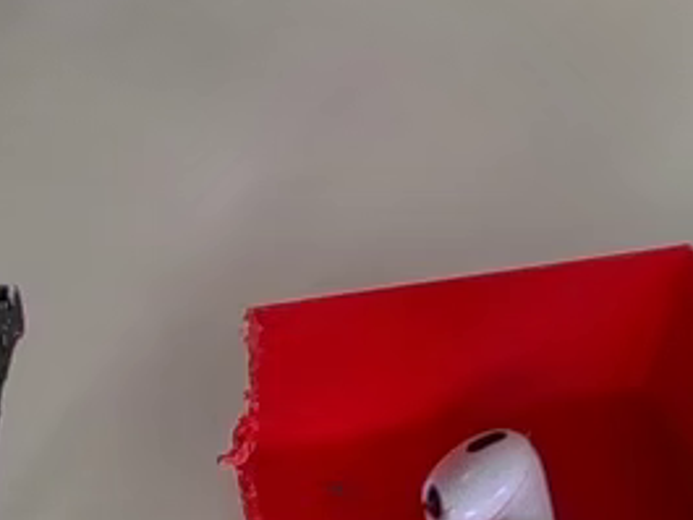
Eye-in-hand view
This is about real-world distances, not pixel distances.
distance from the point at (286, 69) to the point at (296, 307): 5.0 inches
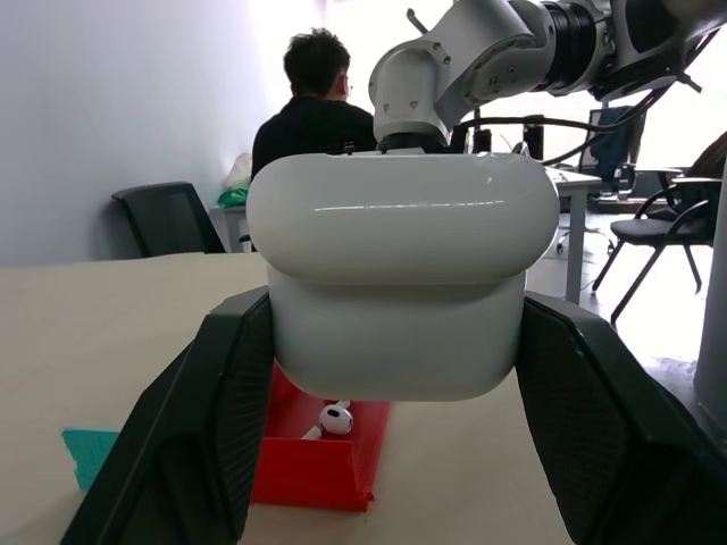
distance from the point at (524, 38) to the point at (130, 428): 12.5 inches
